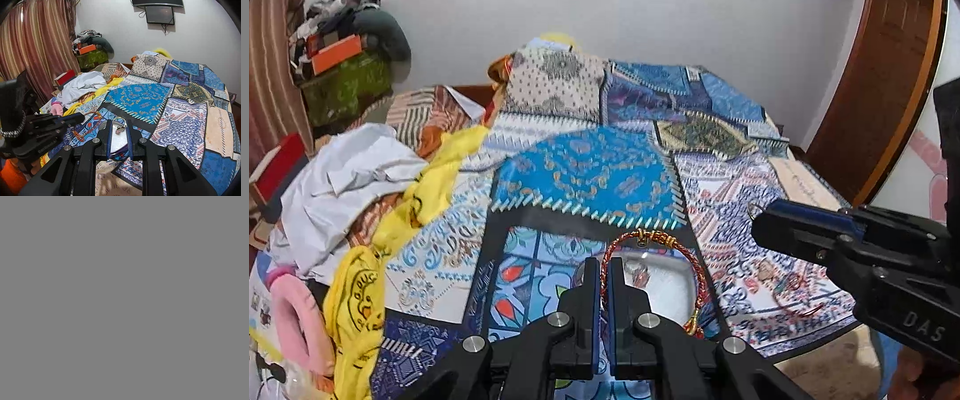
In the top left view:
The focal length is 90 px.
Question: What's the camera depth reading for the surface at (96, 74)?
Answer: approximately 97.8 cm

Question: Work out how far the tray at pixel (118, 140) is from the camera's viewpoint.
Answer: approximately 21.4 cm

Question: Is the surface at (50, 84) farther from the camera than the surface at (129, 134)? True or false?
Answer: true

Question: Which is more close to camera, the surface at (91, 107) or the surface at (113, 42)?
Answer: the surface at (91, 107)

